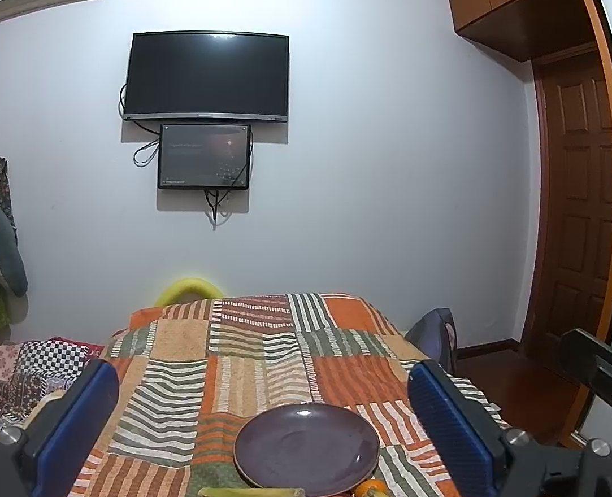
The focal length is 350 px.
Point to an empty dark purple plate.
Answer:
(307, 449)

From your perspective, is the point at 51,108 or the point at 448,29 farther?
the point at 448,29

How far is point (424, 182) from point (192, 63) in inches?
50.23

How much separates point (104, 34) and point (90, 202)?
2.769 ft

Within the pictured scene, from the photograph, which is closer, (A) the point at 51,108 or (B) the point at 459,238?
(A) the point at 51,108

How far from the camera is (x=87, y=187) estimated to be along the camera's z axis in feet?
4.357

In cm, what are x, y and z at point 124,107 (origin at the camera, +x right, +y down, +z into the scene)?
(-76.2, -62.5, 126.4)

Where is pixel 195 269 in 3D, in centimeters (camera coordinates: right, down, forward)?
(-49.5, 9.2, 151.2)

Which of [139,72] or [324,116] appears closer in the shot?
[139,72]

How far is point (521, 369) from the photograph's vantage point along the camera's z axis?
1.842 metres

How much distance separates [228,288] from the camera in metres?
1.562

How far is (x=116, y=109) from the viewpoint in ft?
4.313

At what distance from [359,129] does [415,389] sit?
165.3 centimetres

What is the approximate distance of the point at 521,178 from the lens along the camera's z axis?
1.952 meters

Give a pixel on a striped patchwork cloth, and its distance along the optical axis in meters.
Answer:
(263, 350), 0.717 meters

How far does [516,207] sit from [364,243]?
1155mm

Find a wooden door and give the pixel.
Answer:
(579, 203)

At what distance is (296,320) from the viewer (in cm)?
85.1

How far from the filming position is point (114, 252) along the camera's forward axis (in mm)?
1402

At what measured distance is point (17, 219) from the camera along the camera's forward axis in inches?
48.75
